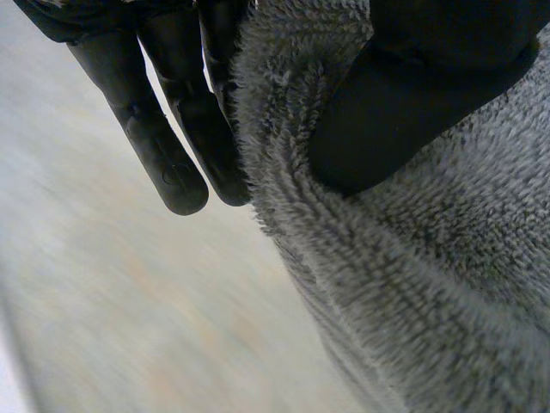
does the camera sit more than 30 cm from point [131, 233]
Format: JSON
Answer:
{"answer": true}
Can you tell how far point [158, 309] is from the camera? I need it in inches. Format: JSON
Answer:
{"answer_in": 20.7}
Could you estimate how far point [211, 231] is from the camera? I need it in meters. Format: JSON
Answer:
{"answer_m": 0.559}
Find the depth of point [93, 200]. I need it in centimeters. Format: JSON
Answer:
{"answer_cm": 58.4}
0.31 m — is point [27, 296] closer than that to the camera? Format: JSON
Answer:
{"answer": false}
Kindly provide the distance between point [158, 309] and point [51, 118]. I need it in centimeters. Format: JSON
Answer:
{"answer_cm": 42.2}
